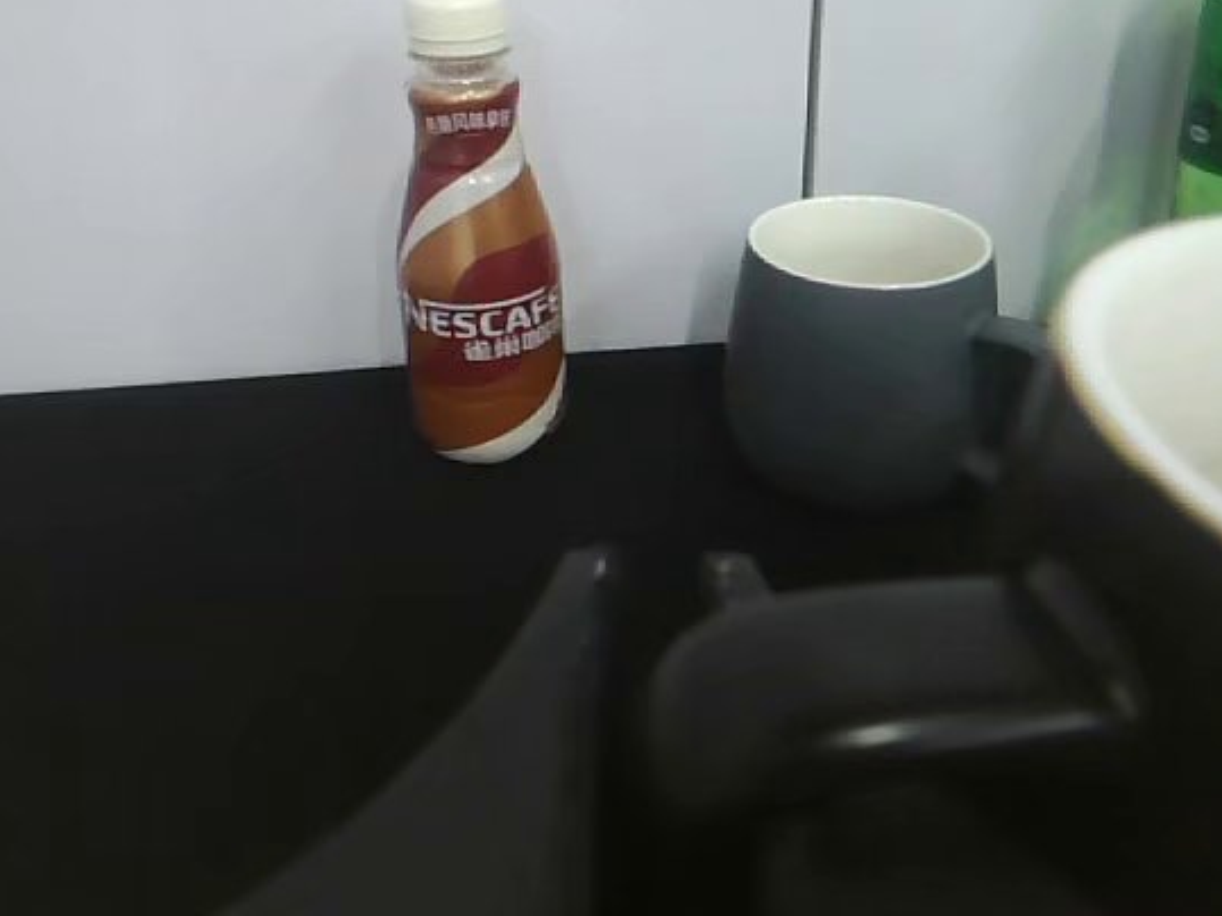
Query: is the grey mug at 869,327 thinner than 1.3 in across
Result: No.
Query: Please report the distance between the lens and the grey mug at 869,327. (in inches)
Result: 13.1 in.
